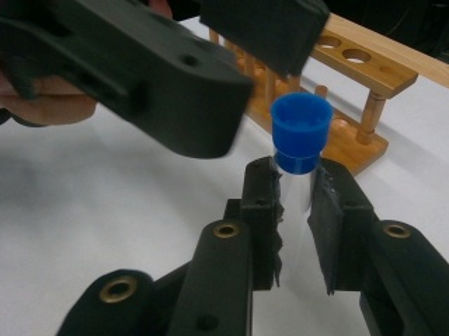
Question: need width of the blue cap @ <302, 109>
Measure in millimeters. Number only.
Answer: 12

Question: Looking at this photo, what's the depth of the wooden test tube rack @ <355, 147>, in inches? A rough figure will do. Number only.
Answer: 11

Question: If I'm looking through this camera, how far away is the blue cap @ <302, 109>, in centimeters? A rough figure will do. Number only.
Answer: 7

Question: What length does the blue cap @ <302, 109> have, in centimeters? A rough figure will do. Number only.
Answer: 2

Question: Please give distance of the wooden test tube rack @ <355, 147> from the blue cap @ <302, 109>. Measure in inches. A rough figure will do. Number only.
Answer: 9

